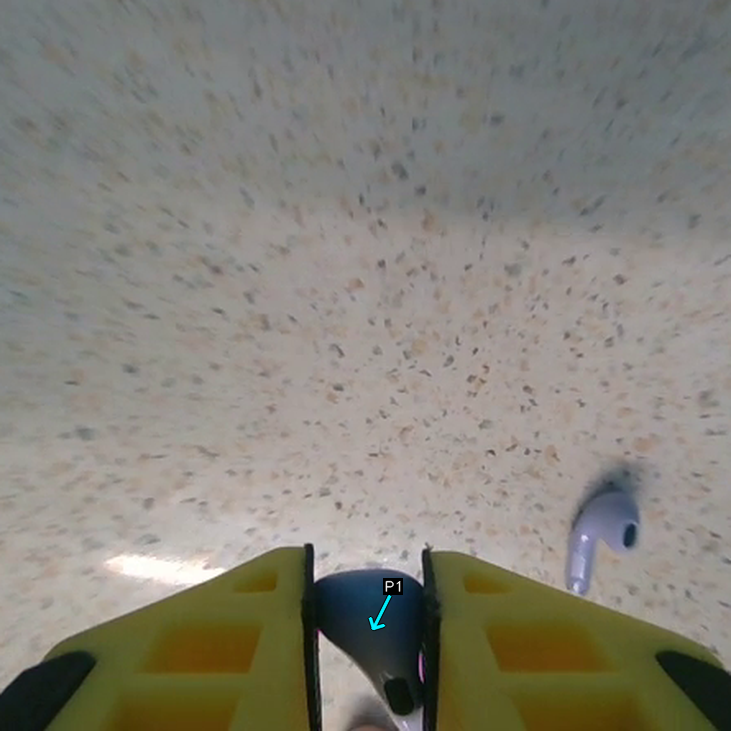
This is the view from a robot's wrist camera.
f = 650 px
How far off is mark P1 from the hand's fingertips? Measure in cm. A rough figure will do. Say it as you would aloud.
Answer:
one centimetre
